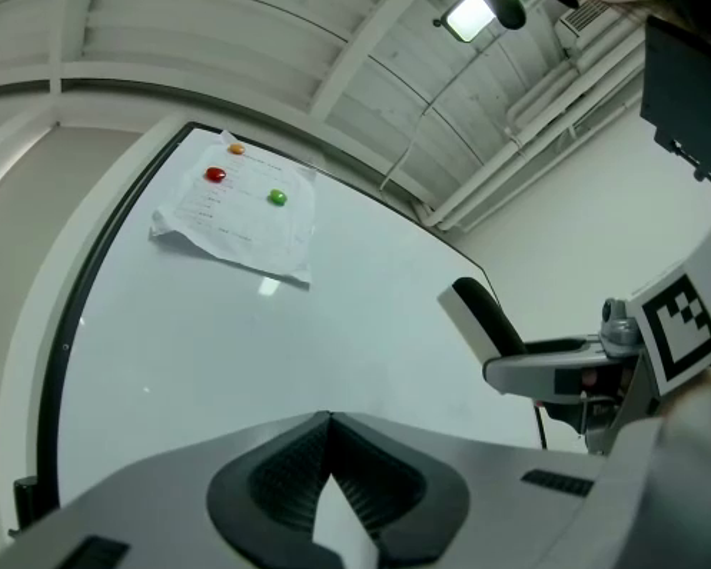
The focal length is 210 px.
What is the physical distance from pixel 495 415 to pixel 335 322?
46.8cm

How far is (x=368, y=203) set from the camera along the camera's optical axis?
539mm

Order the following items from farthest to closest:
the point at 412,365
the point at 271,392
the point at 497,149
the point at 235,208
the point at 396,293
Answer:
the point at 497,149
the point at 396,293
the point at 412,365
the point at 235,208
the point at 271,392

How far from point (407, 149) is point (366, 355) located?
173.6 cm

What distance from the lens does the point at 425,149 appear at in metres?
1.704

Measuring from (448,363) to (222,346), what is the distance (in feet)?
1.248

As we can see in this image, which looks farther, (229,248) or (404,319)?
(404,319)

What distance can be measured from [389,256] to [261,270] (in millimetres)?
277

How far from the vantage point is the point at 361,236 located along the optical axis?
16.61 inches

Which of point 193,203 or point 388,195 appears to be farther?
point 388,195

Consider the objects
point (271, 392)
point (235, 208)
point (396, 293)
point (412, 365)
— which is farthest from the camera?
point (396, 293)

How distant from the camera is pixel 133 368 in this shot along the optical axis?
11.6 cm

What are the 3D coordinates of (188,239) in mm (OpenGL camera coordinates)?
(-190, 57, -206)

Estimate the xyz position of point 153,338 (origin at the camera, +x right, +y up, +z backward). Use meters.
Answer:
(-0.177, -0.043, -0.139)

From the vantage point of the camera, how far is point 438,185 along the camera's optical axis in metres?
2.028

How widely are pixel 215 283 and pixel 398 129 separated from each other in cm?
187.1

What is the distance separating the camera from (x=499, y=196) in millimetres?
1844

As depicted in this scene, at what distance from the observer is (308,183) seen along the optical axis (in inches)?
16.38

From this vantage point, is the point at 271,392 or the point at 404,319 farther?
the point at 404,319

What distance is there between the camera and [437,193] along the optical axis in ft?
6.916

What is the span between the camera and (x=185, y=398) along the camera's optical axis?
0.132 meters

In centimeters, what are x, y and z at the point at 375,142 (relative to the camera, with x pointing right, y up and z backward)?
(17.7, 113.1, -158.8)

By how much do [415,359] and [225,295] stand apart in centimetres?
28.7
